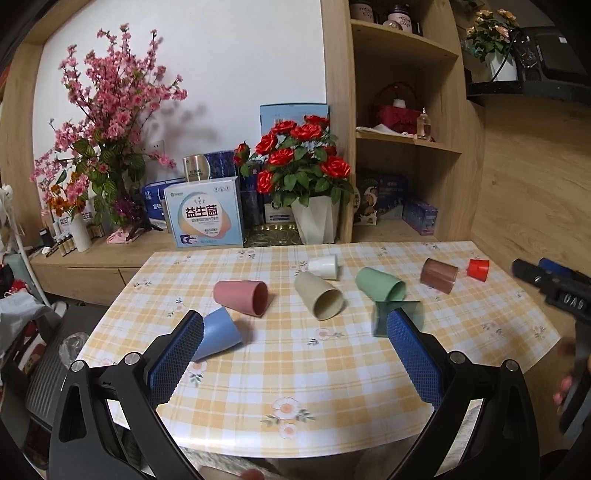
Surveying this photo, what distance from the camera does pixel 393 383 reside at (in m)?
0.290

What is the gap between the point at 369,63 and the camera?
2.314ft

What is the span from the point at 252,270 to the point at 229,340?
0.901ft

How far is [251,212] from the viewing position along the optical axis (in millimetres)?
903

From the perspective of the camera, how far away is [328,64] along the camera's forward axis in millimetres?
671

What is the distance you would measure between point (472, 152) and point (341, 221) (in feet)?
1.873

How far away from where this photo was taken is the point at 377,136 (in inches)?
21.92

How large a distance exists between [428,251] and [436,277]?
228mm

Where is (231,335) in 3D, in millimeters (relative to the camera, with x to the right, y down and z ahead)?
(-103, 150, 347)

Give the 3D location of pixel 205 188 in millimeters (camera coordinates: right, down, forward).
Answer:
(-297, -192, 711)

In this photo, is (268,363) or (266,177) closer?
(268,363)

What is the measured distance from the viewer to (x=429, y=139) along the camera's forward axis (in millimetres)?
651

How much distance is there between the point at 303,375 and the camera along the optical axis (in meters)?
0.323

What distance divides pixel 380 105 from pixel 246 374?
3.249 feet

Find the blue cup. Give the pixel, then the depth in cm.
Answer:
(218,334), 33.9 cm

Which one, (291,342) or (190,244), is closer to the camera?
(291,342)

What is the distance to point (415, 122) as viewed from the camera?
2.281 feet

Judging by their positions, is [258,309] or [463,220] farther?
[463,220]
